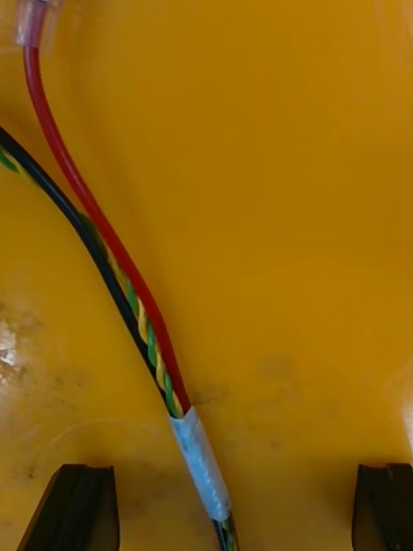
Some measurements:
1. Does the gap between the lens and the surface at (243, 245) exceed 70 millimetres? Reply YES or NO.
YES
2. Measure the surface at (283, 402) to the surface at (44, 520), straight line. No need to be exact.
The 3D distance between the surface at (283, 402) and the surface at (44, 520) comes to 44 millimetres.
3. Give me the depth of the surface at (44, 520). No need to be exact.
The depth at the surface at (44, 520) is 92 millimetres.
